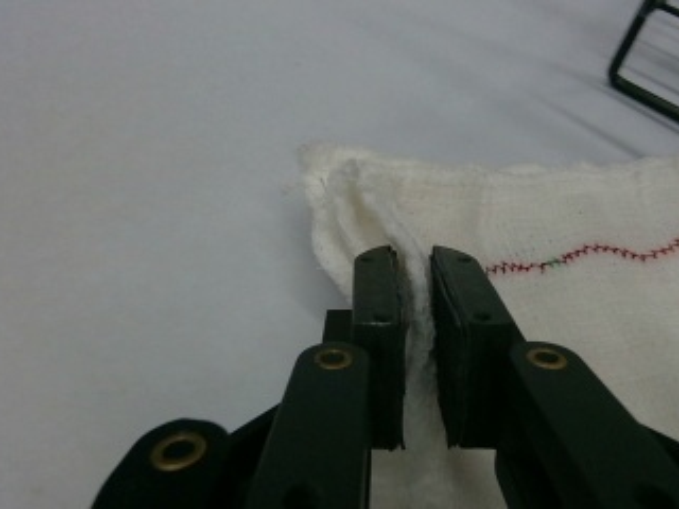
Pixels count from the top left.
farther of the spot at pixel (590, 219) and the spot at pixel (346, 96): The spot at pixel (346, 96)
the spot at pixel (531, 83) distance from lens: 17.1 centimeters
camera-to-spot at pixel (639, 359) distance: 9.5 centimeters
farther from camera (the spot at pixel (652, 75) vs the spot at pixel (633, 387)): The spot at pixel (652, 75)
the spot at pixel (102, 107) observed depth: 17.5 centimeters
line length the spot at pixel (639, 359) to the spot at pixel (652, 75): 13.3 centimeters
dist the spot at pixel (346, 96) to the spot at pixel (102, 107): 9.0 centimeters
